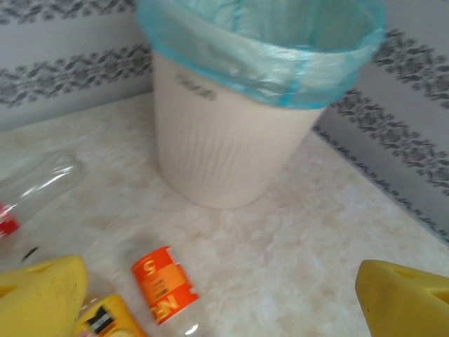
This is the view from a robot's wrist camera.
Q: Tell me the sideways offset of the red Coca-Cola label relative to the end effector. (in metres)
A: Left: 0.267 meters.
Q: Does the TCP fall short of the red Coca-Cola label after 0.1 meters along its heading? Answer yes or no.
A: Yes.
